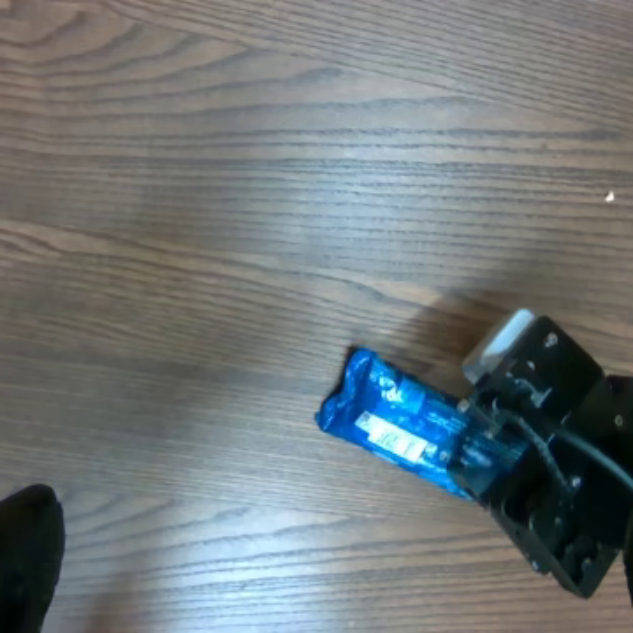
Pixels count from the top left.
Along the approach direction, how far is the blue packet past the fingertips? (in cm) 22.6
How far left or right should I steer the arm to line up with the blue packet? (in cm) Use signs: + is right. +3.2
